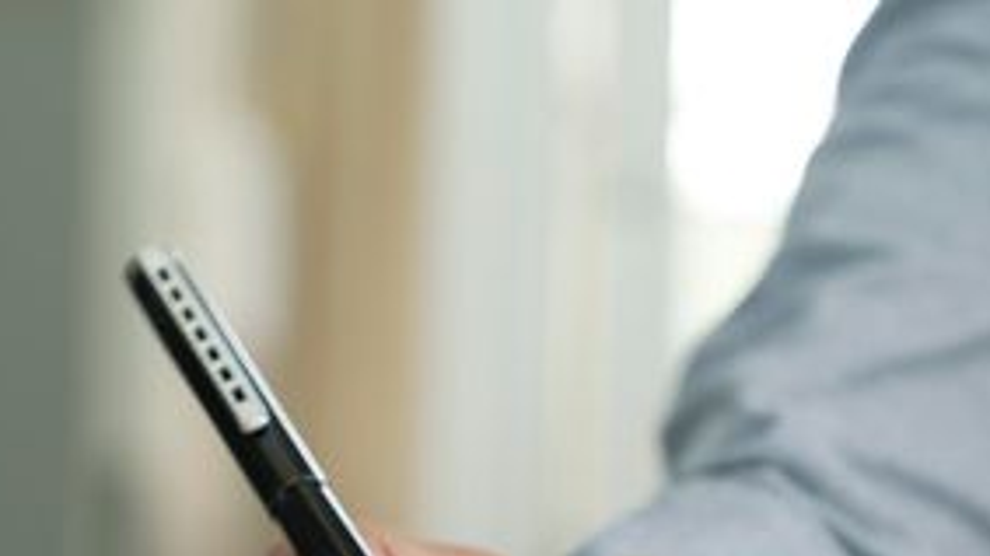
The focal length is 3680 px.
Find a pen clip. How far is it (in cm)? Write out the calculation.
Location: (208, 340)
Edges: (148, 250), (264, 428)
Size in the image = sqrt((264 - 148)**2 + (428 - 250)**2) = 212 px
Actual size ~ 3.5 cm
Distance from the camera = focal length * actual size / size in the image = 3680 * 3.5 / 212 = 60.8 cm
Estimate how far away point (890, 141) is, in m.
0.760
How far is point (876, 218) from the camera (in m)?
0.749
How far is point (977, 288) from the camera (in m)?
0.744
